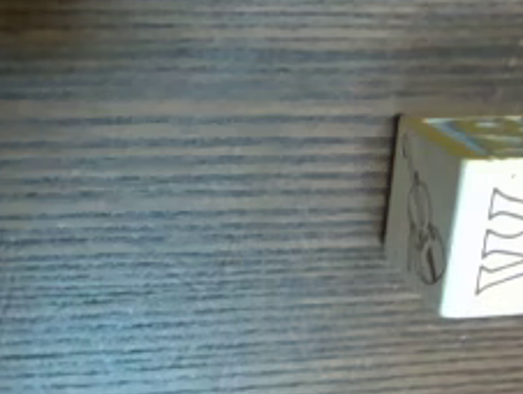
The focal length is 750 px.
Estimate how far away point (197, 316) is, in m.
0.161
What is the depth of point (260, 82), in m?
0.144
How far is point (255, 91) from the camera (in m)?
0.144
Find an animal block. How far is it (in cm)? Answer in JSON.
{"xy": [501, 179], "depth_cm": 12.6}
